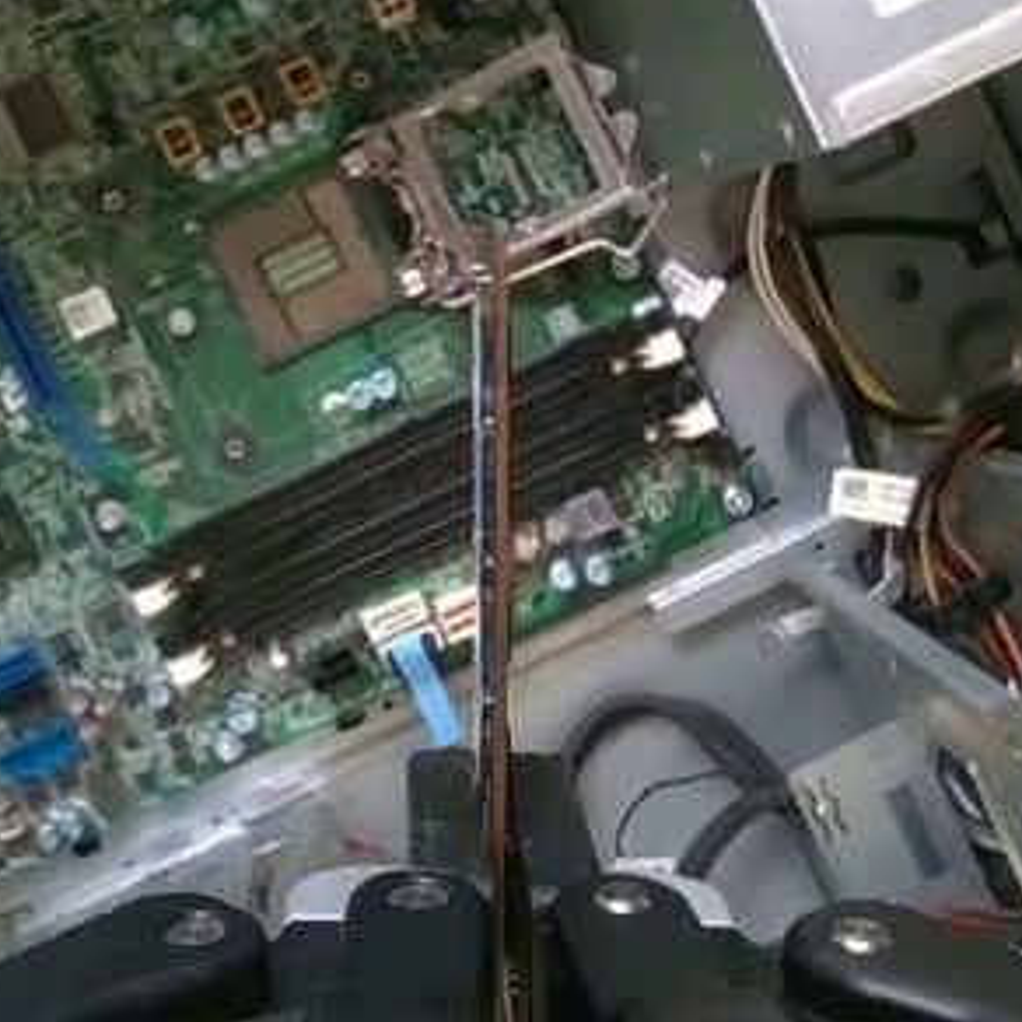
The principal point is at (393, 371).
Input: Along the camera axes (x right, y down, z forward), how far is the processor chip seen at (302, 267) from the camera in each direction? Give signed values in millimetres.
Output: (-25, -28, 377)
